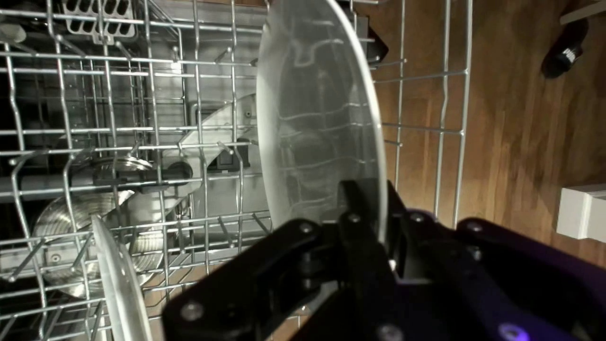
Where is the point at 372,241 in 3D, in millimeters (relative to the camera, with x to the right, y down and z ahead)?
(21, 22, 107)

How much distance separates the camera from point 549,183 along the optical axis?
4.831ft

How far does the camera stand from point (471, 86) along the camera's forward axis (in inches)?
49.41

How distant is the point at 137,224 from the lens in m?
0.41

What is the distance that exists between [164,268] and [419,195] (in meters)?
1.01

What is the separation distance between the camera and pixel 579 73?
1.42 meters

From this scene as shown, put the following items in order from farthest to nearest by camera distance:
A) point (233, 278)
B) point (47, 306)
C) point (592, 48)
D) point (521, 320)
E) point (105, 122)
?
point (592, 48) > point (105, 122) > point (47, 306) > point (233, 278) > point (521, 320)

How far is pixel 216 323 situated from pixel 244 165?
0.35 meters

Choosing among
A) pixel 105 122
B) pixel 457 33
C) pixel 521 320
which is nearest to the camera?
pixel 521 320

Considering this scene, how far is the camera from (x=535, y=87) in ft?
4.45

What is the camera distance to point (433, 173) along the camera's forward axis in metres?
1.24

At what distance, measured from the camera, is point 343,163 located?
179 millimetres

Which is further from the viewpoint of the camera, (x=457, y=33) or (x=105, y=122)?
(x=457, y=33)

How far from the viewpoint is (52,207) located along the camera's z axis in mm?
519

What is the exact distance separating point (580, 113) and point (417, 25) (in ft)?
2.90

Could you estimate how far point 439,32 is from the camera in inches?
46.24

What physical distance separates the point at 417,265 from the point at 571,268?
0.04 metres

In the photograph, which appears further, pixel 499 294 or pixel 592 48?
pixel 592 48

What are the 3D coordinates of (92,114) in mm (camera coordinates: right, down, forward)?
(-421, -113, 687)

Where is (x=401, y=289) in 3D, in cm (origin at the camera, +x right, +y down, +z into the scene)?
(2.5, 3.0, 9.0)

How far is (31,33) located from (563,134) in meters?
1.75

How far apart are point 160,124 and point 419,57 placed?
852 mm

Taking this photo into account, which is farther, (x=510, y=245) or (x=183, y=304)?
(x=510, y=245)
